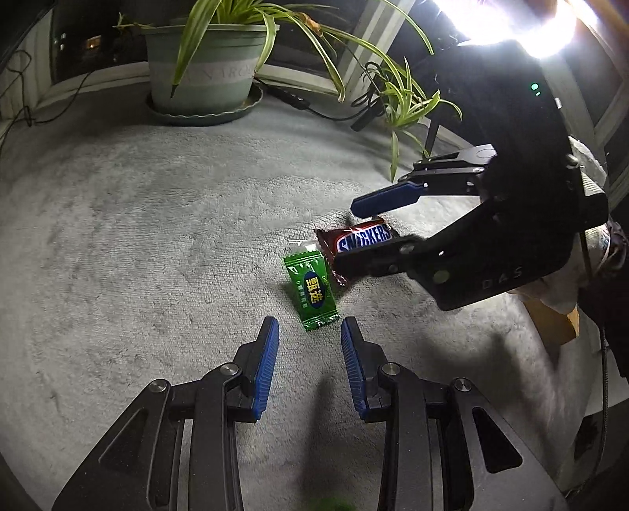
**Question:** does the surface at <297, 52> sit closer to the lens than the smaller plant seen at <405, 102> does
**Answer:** no

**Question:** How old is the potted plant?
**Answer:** I can't tell the plant's age from the photo.

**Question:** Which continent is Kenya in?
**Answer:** Kenya is in Africa.

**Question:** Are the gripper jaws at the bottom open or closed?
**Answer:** The jaws at the bottom are open.

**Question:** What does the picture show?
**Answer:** Two grippers are near a Snickers bar and a small green packet on a grey fabric surface, with a potted plant by the window behind.

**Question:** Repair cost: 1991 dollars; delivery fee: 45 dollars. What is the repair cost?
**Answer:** The repair cost is 1991 dollars.

